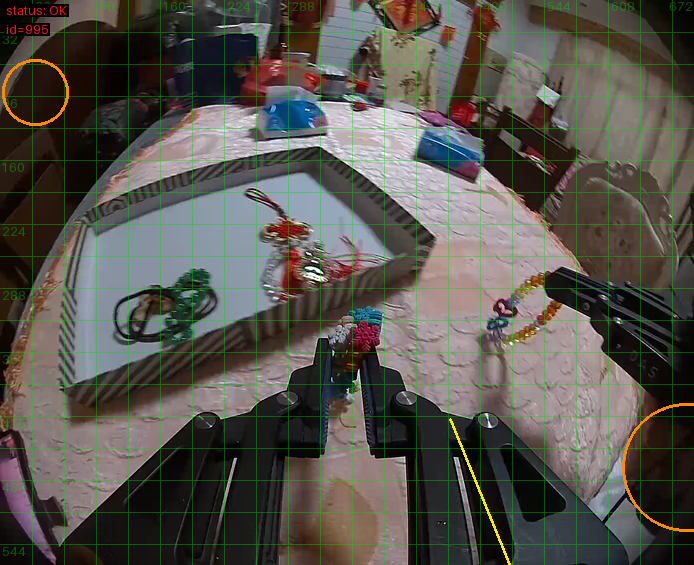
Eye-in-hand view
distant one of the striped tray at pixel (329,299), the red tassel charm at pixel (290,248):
the red tassel charm
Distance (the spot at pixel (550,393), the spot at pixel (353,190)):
31 cm
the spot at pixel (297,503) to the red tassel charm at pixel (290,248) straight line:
20 cm
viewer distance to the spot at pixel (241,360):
17 cm
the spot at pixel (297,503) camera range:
12 cm
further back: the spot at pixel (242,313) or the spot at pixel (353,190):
the spot at pixel (353,190)
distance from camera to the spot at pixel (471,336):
21 cm
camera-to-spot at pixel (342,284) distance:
19 cm
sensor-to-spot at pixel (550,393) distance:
18 cm
